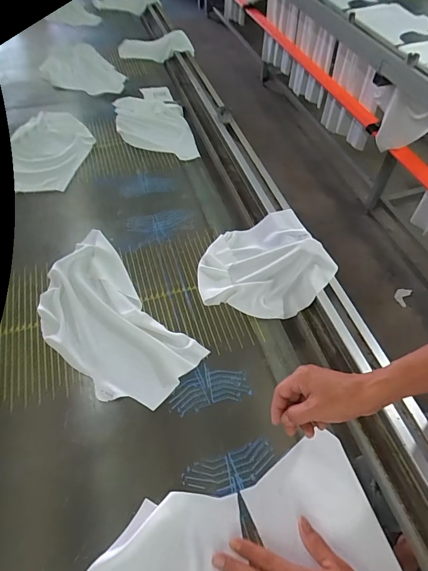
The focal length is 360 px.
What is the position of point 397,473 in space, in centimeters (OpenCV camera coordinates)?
(24.8, 25.4, 49.0)

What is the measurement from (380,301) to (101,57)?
1.437 metres

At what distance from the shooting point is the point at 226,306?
644 mm

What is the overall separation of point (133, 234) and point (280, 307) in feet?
1.103

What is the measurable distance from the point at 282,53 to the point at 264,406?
6.891 ft

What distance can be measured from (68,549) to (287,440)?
1.000 ft

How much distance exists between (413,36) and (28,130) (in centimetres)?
136.3

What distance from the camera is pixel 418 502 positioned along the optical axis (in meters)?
0.468

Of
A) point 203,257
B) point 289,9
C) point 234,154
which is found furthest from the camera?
point 289,9

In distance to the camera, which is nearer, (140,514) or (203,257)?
(140,514)

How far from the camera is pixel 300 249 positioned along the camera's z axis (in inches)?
25.89

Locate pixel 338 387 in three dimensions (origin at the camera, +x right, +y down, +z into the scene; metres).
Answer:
(0.150, 0.123, 0.438)

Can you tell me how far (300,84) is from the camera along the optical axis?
69.83 inches

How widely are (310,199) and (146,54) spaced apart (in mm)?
1032

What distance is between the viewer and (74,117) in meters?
1.003

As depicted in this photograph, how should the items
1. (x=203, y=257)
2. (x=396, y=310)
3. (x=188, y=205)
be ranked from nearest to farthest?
(x=203, y=257) → (x=188, y=205) → (x=396, y=310)

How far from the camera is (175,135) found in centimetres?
95.8

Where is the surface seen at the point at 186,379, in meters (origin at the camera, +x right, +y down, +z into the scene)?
(-0.043, 0.145, 0.561)

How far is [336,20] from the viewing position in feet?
4.618

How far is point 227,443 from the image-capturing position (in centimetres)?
51.2

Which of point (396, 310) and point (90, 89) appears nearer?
point (90, 89)

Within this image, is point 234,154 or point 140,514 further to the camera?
point 234,154

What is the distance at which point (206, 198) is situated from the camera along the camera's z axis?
31.86 inches
